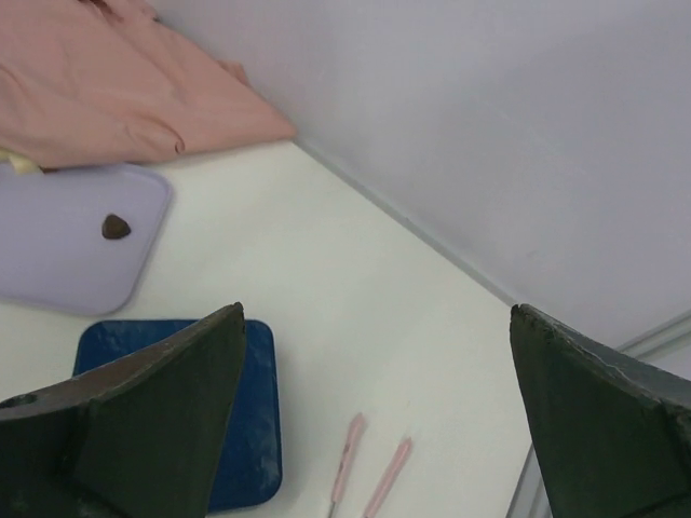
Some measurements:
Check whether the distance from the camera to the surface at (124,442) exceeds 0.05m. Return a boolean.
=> true
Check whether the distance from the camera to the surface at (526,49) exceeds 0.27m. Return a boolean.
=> true
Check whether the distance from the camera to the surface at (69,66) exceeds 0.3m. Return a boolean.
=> true
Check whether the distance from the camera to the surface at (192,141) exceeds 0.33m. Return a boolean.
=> true
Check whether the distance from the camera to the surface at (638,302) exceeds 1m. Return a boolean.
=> false
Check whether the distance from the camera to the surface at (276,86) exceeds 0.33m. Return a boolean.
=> true
